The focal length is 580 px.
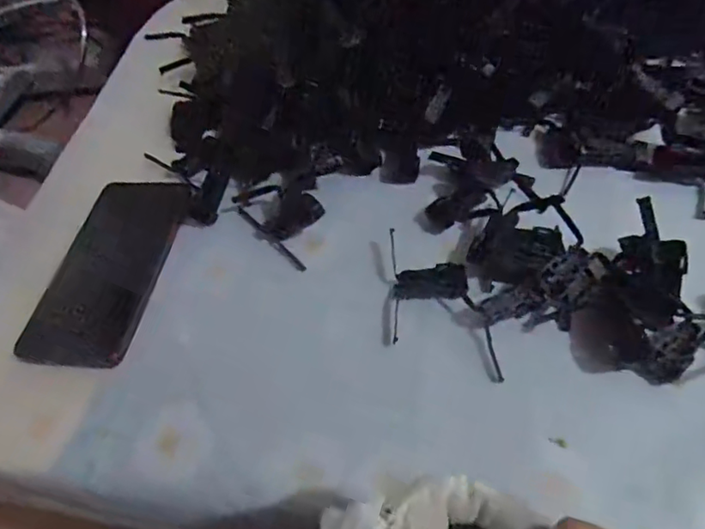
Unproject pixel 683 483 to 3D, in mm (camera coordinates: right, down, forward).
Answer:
(174, 115, 306)

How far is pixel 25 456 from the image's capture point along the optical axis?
347 millimetres

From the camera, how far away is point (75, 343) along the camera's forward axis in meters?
0.381

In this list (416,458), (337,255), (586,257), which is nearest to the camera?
(416,458)

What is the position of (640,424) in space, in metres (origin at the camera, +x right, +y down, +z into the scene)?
(0.160, 0.089, 0.324)

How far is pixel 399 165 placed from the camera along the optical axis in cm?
46.6

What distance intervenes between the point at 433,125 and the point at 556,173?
0.338 ft

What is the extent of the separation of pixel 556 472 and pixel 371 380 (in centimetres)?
11.4

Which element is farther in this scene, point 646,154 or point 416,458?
point 646,154

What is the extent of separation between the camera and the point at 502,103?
18.25 inches

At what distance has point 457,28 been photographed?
440mm

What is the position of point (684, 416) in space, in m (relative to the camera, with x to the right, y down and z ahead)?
(0.186, 0.085, 0.326)

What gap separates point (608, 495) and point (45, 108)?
152.2 cm

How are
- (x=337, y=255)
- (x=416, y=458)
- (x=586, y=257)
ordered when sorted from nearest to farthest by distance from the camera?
(x=416, y=458) → (x=586, y=257) → (x=337, y=255)

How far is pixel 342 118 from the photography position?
471 mm

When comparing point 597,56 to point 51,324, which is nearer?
point 51,324

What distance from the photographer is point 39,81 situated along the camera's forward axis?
138.4 centimetres

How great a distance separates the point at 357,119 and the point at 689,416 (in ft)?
1.013

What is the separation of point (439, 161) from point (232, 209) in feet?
0.565

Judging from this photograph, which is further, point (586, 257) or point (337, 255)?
point (337, 255)

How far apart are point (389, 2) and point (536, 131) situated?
15.5 centimetres

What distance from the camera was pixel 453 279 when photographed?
38.7 centimetres

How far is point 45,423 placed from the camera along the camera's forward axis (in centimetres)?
35.9
